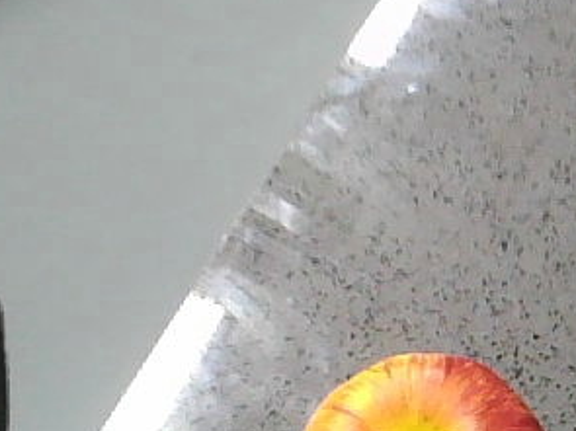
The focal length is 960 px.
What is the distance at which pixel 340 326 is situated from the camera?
341 mm

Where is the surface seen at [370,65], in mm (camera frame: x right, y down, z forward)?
(35, -64, 406)

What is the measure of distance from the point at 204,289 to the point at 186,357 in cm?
2.6

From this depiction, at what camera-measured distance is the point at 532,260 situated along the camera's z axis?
0.345 metres

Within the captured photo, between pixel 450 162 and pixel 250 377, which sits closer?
pixel 250 377

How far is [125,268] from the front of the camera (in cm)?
139.9

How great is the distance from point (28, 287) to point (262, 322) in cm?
112.3

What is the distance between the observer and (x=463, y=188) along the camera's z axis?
366mm

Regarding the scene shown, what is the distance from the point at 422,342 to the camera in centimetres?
33.4

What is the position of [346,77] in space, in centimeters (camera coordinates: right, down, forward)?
(2.5, -5.9, 40.6)

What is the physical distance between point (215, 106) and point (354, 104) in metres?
1.143

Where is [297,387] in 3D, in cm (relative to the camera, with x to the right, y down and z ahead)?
(0.4, 5.7, 33.1)

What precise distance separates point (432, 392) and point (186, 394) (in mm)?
107

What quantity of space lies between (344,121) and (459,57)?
2.32 inches

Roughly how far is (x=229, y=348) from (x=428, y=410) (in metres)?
0.104

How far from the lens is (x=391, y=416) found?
10.07 inches

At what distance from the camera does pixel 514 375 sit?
323mm

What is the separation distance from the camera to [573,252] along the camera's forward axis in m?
0.344

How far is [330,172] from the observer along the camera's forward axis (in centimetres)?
37.8
